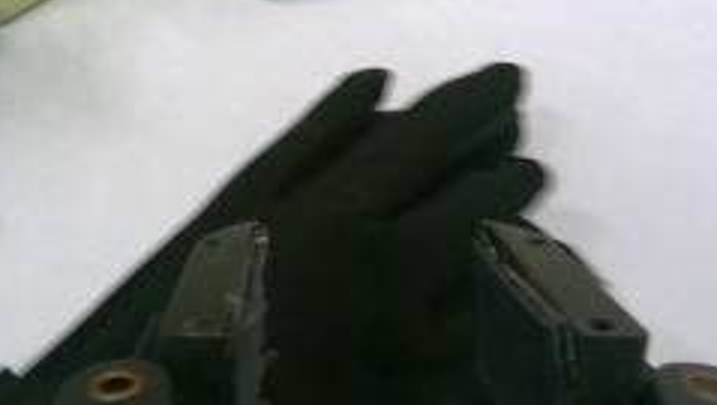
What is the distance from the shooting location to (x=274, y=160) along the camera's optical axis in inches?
8.47

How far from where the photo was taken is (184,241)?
201 mm

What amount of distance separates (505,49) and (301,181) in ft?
0.320

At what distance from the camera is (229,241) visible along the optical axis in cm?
9.6

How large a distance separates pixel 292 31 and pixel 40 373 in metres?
0.161

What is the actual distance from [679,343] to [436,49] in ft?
0.445

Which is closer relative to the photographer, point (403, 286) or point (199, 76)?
point (403, 286)

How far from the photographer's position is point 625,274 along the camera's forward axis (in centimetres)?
18.7

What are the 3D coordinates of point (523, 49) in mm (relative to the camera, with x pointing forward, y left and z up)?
(251, -61, 57)

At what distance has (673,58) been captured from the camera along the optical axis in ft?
0.797

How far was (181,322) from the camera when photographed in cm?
7.3

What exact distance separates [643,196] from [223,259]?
15.6 cm

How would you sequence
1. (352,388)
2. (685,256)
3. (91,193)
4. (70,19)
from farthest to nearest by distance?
(70,19) → (91,193) → (685,256) → (352,388)

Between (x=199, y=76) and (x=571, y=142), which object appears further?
(x=199, y=76)

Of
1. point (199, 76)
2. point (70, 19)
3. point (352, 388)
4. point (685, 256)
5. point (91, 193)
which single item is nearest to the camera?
point (352, 388)

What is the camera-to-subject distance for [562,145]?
0.220 m

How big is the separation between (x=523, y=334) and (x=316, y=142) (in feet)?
0.464

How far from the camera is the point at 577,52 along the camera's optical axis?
24.8 centimetres

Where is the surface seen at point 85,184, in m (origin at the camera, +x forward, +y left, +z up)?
(0.221, 0.095, 0.006)

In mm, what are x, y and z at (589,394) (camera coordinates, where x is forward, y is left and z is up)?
(74, -26, -22)

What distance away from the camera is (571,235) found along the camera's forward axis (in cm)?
19.7

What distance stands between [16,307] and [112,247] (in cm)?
3.4
